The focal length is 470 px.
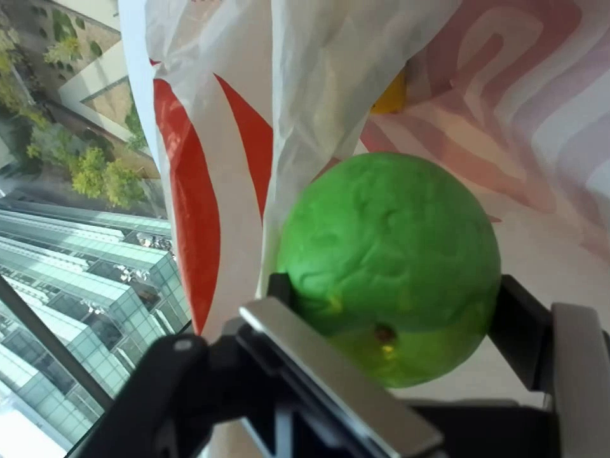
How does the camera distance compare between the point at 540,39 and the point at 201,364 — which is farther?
the point at 540,39

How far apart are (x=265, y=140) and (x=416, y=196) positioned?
0.419 feet

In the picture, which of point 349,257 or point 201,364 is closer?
point 201,364

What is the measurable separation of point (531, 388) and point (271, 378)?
0.264 feet

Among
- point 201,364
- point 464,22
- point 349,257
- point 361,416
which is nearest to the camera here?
point 361,416

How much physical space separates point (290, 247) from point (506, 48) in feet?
0.691

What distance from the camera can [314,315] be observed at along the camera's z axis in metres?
0.136

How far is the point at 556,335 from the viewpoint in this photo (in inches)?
4.73

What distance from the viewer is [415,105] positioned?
1.126 ft

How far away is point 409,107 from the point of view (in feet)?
1.133

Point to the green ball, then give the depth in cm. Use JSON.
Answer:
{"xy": [389, 254], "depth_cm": 12.8}

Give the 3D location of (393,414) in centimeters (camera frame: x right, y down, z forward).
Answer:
(1.5, 3.2, 8.0)

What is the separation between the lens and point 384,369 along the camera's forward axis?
138 millimetres

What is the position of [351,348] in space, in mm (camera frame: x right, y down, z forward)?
(13, 35, 136)

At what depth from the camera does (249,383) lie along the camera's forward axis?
114mm

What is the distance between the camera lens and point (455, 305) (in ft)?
0.425

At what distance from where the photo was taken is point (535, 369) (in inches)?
5.22

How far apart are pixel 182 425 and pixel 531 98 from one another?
22.7 cm
